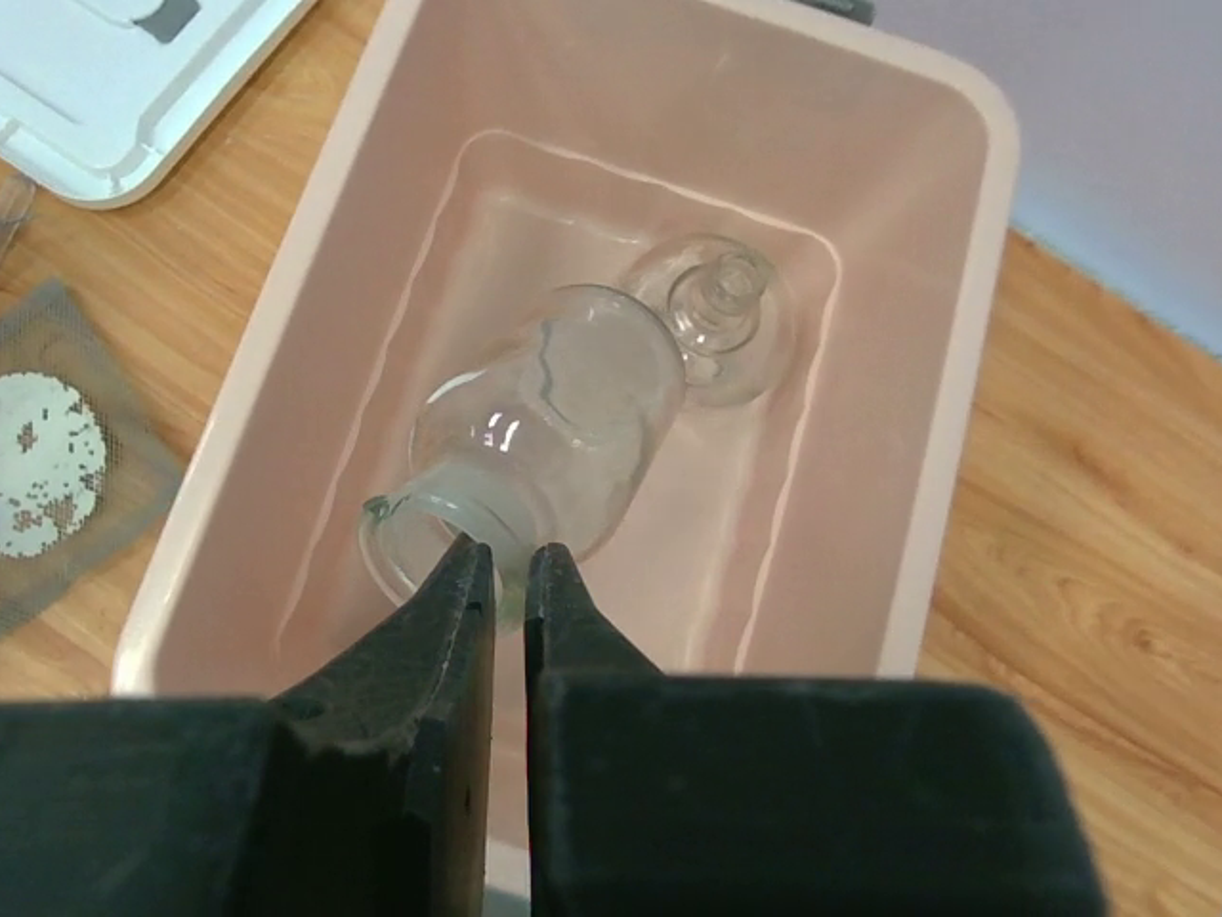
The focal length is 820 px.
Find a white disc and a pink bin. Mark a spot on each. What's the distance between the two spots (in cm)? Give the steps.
White disc: pixel (29, 430), depth ~ 36.5 cm
Pink bin: pixel (564, 132), depth ~ 35.6 cm
Gap across the image ~ 27.3 cm
Depth gap = 36.5 - 35.6 = 0.9 cm
Total distance = sqrt(gap across the image**2 + depth gap**2) = sqrt(27.3**2 + 0.9**2) = 27.3 cm
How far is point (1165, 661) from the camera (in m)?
0.390
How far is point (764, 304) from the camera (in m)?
0.340
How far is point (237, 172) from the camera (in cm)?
40.0
